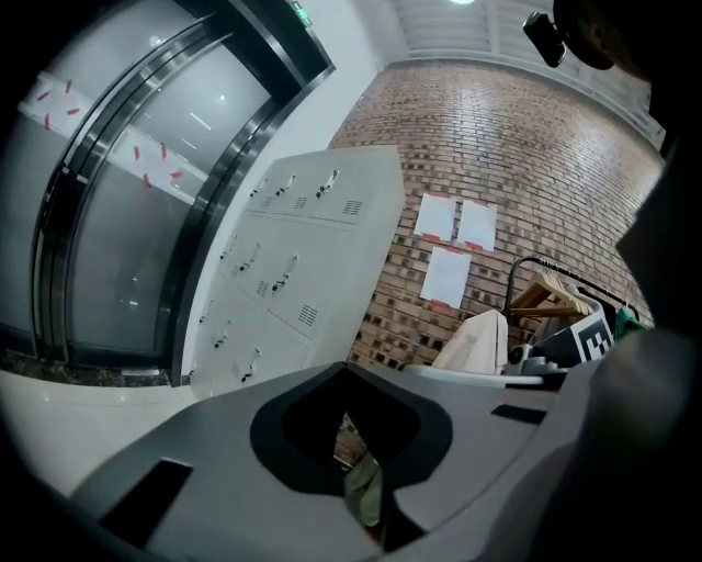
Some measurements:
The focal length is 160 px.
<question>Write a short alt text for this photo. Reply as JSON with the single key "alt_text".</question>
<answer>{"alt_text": "Fisheye view of a pale locker cabinet beside a brick wall, with glass doors on the left"}</answer>
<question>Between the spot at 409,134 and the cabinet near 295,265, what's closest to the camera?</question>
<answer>Going with the cabinet near 295,265.</answer>
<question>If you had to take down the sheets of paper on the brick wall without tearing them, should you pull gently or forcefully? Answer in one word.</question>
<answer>Gently</answer>
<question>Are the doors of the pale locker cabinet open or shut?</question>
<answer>Shut</answer>
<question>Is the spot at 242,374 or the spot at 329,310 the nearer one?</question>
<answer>the spot at 329,310</answer>
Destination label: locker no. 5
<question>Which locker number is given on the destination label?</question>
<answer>Locker no. 5</answer>
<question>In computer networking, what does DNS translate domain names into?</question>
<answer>IP addresses</answer>
